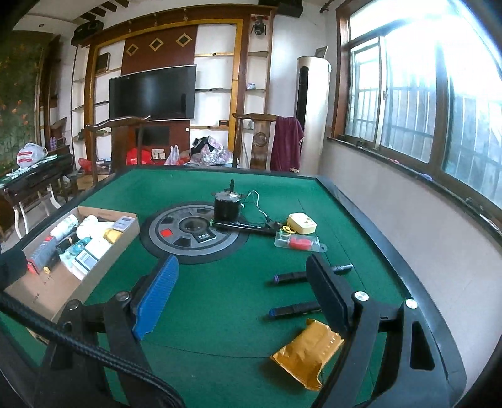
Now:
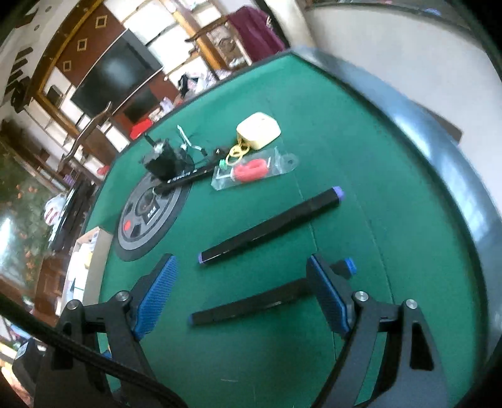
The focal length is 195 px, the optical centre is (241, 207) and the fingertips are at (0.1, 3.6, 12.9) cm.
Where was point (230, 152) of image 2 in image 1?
[283, 227]
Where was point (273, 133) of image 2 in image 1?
[312, 229]
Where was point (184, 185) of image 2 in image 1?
[242, 231]
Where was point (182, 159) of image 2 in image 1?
[240, 213]
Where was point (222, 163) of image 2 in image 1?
[280, 232]
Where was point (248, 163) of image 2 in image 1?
[300, 239]
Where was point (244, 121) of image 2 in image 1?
[295, 214]
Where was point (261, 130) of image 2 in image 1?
[308, 224]
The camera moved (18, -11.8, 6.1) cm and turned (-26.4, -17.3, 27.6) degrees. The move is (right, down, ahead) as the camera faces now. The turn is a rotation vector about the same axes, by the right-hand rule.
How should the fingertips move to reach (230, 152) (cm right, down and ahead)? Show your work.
Same point in image 1: (283, 227)
Lens distortion: small
With the camera's turn undone = (283, 227) rotated by (26.4, 17.3, -27.6) degrees = (338, 89)
Parallax in x = 338 − 230 = 108 px
Pixels from centre = 338 − 241 = 97 px
Depth = (focal length × move right − pixels from centre × move ahead) ÷ parallax = (195 × 18 − 97 × 6.1) ÷ 108 = (3510 − 591.7) ÷ 108 = 2918.3 ÷ 108 = 27.0 cm
Right of the camera ≈ -1.6 cm
Down from the camera ≈ -7.9 cm
Offset = (right, down, depth) − fingertips = (-1.6, -7.9, 27.0) − (0.1, 3.6, 12.9) = (-1.7, -11.5, 14.1) cm
Between the fingers? no
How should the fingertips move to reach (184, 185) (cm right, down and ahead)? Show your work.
Same point in image 1: (242, 231)
Lens distortion: small
With the camera's turn undone = (242, 231) rotated by (26.4, 17.3, -27.6) degrees = (292, 121)
Parallax in x = 292 − 184 = 108 px
Pixels from centre = 292 − 241 = 51 px
Depth = (focal length × move right − pixels from centre × move ahead) ÷ parallax = (195 × 18 − 51 × 6.1) ÷ 108 = (3510 − 311.1) ÷ 108 = 3198.9 ÷ 108 = 29.6 cm
Right of the camera ≈ -8.9 cm
Down from the camera ≈ -3.4 cm
Offset = (right, down, depth) − fingertips = (-8.9, -3.4, 29.6) − (0.1, 3.6, 12.9) = (-9.0, -7.0, 16.7) cm
Between the fingers? no
